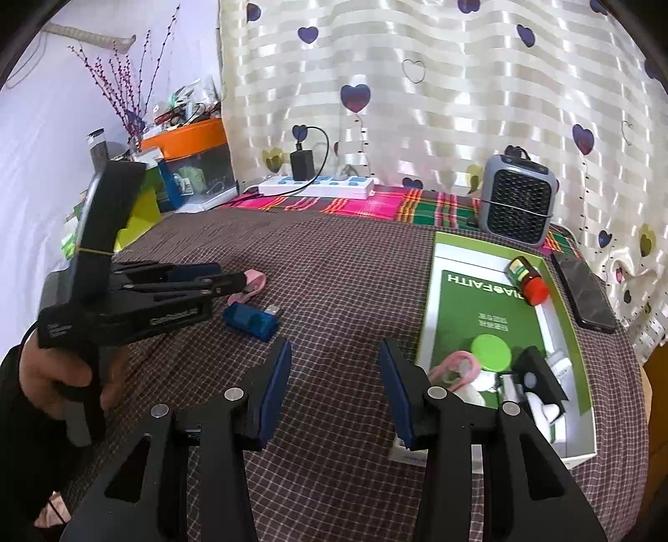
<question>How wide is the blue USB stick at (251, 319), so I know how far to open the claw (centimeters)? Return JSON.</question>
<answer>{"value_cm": 2.7}</answer>
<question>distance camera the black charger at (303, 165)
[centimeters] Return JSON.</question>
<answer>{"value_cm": 50.0}</answer>
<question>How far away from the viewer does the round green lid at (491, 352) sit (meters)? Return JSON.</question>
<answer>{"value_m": 0.149}</answer>
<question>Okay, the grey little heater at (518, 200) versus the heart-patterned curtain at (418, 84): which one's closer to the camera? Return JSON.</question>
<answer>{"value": "grey little heater"}</answer>
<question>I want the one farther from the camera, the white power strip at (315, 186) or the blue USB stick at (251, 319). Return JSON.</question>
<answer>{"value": "white power strip"}</answer>
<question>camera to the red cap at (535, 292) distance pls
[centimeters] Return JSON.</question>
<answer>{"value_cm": 20.5}</answer>
